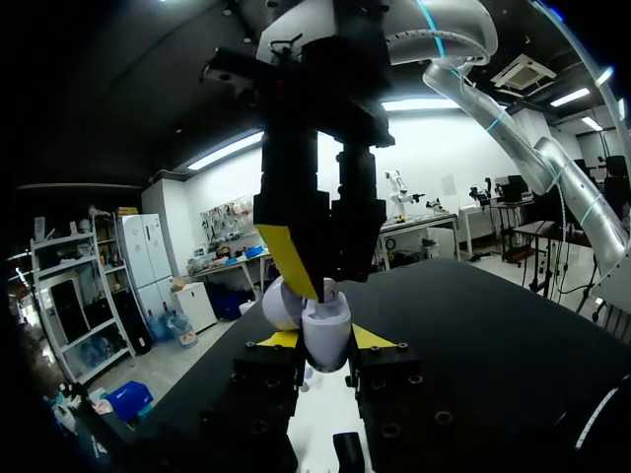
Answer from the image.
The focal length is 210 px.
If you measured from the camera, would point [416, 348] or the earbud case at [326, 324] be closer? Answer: earbud case at [326, 324]
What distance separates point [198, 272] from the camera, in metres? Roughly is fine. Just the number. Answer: 2.7
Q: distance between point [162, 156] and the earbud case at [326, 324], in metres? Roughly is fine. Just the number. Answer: 4.3
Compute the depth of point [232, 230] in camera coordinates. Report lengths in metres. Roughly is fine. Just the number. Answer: 3.2
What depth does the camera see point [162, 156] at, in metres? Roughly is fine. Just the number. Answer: 2.6
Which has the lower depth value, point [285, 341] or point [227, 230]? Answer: point [285, 341]
